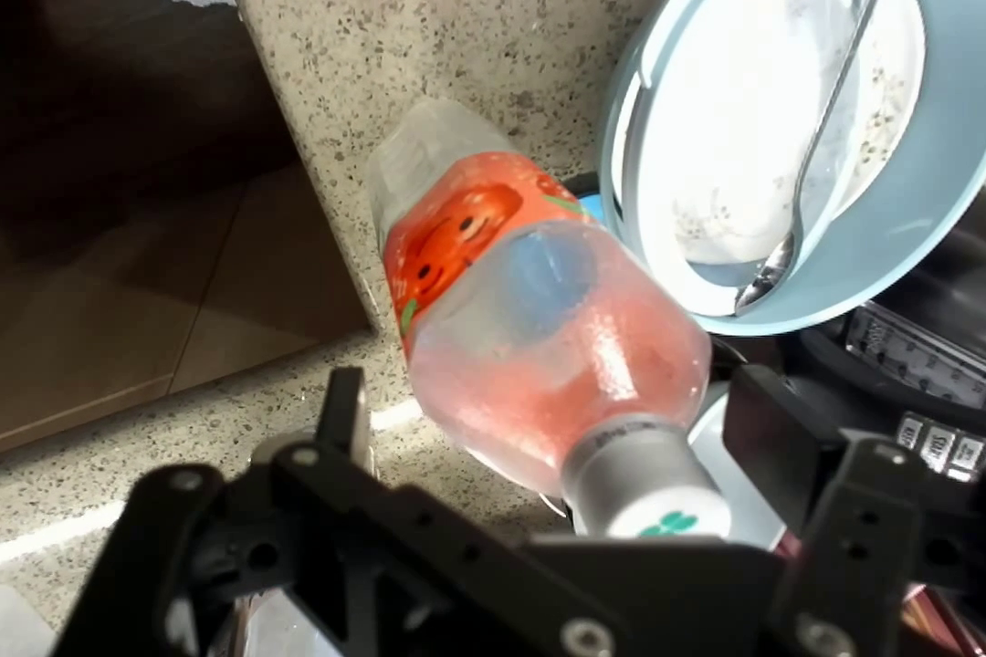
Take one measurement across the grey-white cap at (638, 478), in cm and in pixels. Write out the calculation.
Physical span ≈ 3.3 cm
Endpoints: (562, 479), (711, 478)
Span in pixels = √((711 − 562)² + (479 − 478)²) = 149 px
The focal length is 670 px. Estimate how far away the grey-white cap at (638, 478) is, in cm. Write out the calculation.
Depth = focal length × physical span / span in pixels = 670 × 3.3 / 149 = 14.8 cm
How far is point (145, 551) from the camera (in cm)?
9.1
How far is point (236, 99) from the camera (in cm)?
116.2
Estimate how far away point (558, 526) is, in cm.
56.0
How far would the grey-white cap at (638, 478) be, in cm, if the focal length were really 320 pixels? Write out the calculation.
Depth = focal length × physical span / span in pixels = 320 × 3.3 / 149 = 7.1 cm
